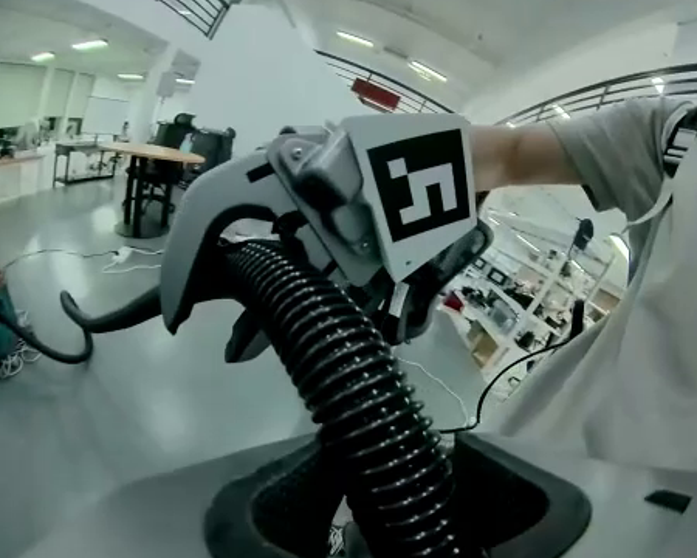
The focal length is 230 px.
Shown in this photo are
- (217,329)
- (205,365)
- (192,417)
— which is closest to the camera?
(192,417)

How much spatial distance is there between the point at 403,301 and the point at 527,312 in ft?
4.943

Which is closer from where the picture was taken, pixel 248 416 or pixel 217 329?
pixel 248 416

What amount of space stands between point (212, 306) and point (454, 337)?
94.95 inches

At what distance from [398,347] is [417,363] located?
207mm

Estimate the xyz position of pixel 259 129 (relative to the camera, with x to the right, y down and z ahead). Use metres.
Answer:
(-1.694, -2.752, 4.047)

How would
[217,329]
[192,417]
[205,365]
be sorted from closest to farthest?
[192,417]
[205,365]
[217,329]

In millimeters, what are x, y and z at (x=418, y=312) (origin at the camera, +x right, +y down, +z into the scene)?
(333, 155, 1069)

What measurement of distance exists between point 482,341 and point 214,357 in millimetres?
2708

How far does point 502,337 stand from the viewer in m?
1.933

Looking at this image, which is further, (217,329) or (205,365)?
(217,329)

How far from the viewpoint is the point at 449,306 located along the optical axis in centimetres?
390.0

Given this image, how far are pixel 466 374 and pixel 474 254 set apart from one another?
1441mm

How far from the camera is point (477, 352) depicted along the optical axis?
2438 mm

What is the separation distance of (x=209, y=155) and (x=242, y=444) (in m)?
4.216

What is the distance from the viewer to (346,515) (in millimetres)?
630

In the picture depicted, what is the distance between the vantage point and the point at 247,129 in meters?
4.031

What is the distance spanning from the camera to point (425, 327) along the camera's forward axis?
1.121m

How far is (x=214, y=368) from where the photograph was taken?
110.0cm

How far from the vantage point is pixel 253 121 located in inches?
157.43

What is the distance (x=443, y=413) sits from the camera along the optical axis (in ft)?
4.224

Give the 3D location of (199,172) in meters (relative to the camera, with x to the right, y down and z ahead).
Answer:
(-2.510, -1.801, 3.636)
